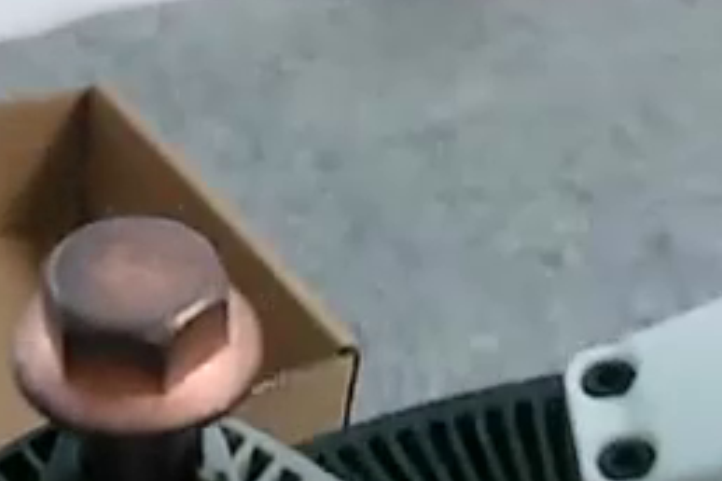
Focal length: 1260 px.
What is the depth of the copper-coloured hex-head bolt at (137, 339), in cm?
11.1
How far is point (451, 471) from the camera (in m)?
0.143
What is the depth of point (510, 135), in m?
0.506
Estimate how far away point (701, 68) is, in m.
0.572
